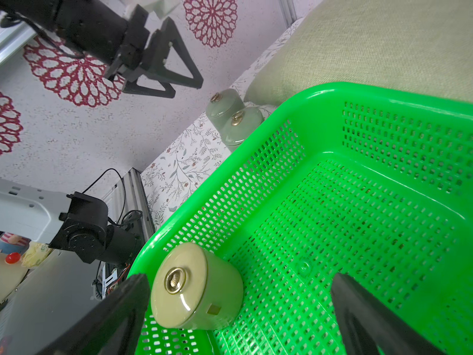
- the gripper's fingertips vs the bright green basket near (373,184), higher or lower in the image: lower
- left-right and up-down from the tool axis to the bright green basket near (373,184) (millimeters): right 175, down 41
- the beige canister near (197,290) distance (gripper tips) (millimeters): 127
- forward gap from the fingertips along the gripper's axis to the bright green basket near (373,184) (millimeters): 169
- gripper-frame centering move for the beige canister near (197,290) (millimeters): left 43, down 99
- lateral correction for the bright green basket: right
